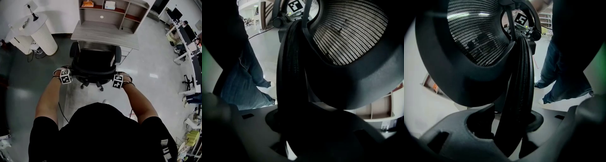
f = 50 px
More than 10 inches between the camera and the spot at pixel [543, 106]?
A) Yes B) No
A)
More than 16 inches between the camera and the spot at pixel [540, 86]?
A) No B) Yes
B)
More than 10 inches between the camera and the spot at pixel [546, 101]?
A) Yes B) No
A)
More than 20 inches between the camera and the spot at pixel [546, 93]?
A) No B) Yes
B)
